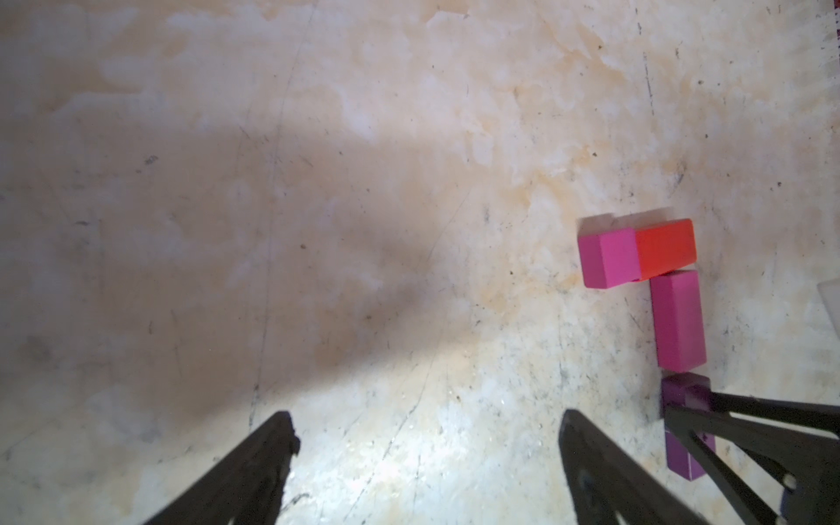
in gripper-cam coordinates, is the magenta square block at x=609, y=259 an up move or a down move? Judging by the wrist camera, the tool tip reaches alignment with the magenta square block at x=609, y=259 by moving up.
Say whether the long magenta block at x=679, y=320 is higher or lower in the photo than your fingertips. In the photo, the long magenta block at x=679, y=320 appears higher than the fingertips.
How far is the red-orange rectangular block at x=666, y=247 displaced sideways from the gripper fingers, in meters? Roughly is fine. The lateral offset of the red-orange rectangular block at x=666, y=247 from the gripper fingertips is 0.16 metres right.
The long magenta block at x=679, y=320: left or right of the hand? In this image, the long magenta block at x=679, y=320 sits on the gripper's right.
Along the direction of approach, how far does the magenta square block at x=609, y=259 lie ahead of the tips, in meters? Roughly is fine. Only counting the approach direction, the magenta square block at x=609, y=259 is forward of the fingertip plane by 0.09 metres.
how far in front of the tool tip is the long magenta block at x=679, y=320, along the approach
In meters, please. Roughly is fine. Depth-wise, along the approach, the long magenta block at x=679, y=320 lies in front of the fingers by 0.09 metres.
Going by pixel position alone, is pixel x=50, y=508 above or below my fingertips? In the shot, pixel x=50, y=508 is below the fingertips.
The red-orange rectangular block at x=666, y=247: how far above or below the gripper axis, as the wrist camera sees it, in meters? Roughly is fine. On the wrist cam picture, the red-orange rectangular block at x=666, y=247 is away from where the fingers aim, vertically, by 0.01 metres up.
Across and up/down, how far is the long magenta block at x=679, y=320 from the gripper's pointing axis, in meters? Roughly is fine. The in-plane displacement from the gripper axis to the long magenta block at x=679, y=320 amounts to 0.17 metres right and 0.03 metres down.
